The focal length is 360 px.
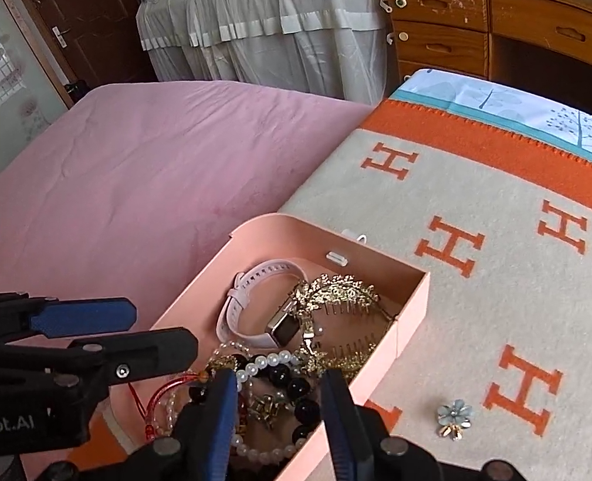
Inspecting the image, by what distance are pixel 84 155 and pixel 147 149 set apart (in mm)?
315

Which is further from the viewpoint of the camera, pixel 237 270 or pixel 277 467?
pixel 237 270

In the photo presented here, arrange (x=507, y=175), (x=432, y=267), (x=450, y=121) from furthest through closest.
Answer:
(x=450, y=121)
(x=507, y=175)
(x=432, y=267)

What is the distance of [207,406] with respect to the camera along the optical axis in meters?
0.09

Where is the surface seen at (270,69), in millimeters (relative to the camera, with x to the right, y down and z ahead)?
(-99, -723, 1389)

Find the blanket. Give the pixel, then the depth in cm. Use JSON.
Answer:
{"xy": [541, 467], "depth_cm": 13.7}

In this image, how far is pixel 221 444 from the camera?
2.99 inches

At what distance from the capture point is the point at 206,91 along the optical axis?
0.92 meters

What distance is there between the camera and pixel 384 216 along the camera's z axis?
0.954 ft

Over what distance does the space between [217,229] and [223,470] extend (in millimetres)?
472

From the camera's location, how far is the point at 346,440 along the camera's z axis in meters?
0.08

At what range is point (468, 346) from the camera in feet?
0.66

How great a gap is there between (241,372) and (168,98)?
39.25 inches

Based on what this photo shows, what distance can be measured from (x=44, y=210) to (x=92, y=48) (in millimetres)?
2388

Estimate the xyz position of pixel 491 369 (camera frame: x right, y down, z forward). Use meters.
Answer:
(0.122, 0.075, 0.187)

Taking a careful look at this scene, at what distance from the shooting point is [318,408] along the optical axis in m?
0.19

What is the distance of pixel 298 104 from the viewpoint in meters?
0.72

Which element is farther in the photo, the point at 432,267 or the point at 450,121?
the point at 450,121
